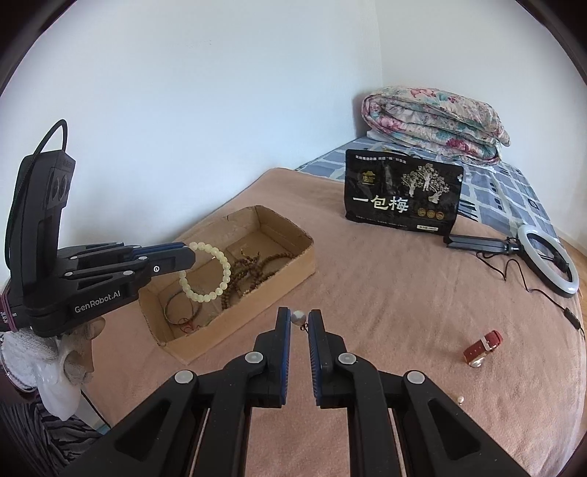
Input: What's the range from the camera to the folded floral quilt at (x=433, y=121)?
(1) 756 millimetres
(2) 1220 millimetres
Output: 1
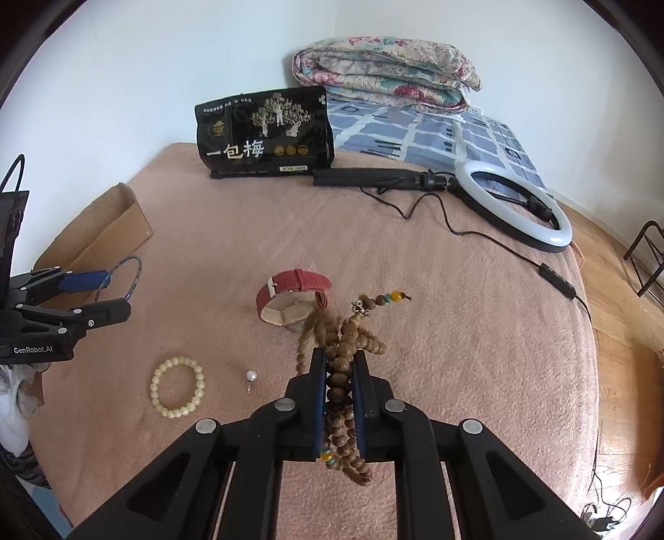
Input: What's the range from the camera to the folded quilt at (x=386, y=71)?
(1) 1167 millimetres
(2) 413 millimetres
(3) 694 millimetres
Output: 3
